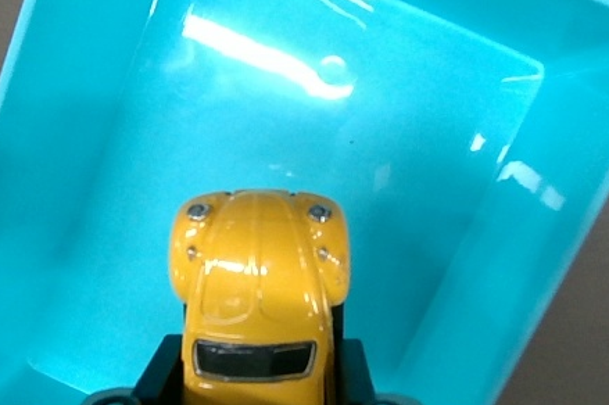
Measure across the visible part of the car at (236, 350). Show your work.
Actual size: about 3.8 cm
Edge pixels: (182, 350), (335, 350)
Size in the image = 335 - 182 = 153 px
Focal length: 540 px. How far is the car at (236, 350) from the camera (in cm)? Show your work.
Depth = focal length * actual size / size in the image = 540 * 3.8 / 153 = 13.4 cm
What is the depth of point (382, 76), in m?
0.305
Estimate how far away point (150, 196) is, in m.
0.326
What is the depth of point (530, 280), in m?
0.231
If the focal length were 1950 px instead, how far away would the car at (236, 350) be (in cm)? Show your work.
Depth = focal length * actual size / size in the image = 1950 * 3.8 / 153 = 48.4 cm
